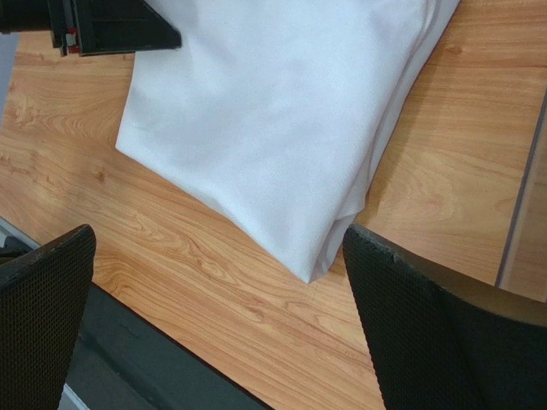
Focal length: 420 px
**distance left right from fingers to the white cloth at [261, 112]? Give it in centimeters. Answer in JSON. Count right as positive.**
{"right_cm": 2.8}

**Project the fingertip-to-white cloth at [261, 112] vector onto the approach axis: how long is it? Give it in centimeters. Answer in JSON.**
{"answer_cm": 14.7}

